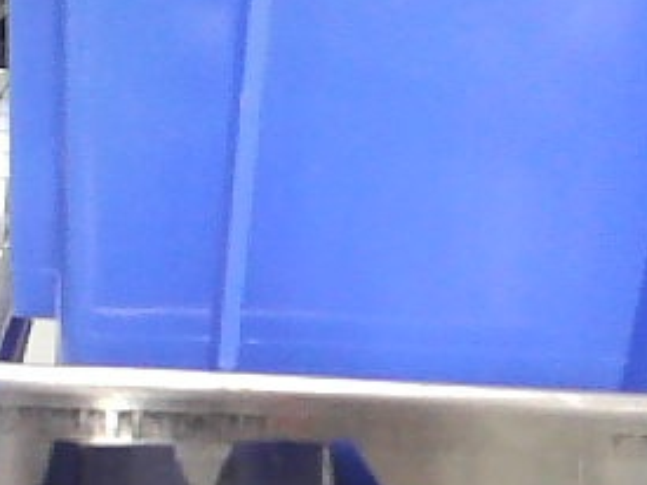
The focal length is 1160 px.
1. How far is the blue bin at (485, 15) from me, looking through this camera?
Approx. 20.2 cm
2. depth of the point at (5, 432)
Approx. 19.8 cm
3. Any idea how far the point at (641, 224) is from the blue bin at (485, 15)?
Approx. 5.0 cm
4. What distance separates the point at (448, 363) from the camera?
Approx. 22.4 cm
